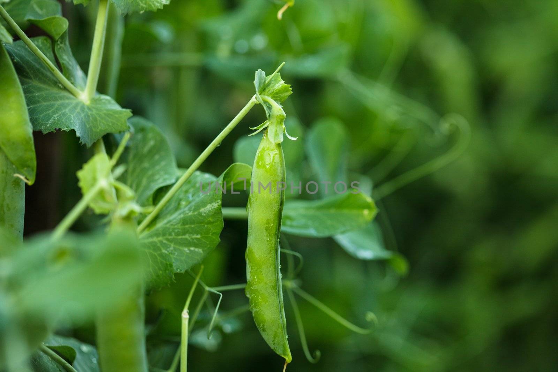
Input: How long is the green pea pod seen at (267,246) from one end to the other?
Output: 0.077 meters
Input: Quick one: the dark green leaf seen at (74,274) or the pea plant leaf seen at (61,100), which is farther out from the camera?
Output: the pea plant leaf
Input: How long do you think the green stem seen at (196,164) is?
Output: 0.062 meters
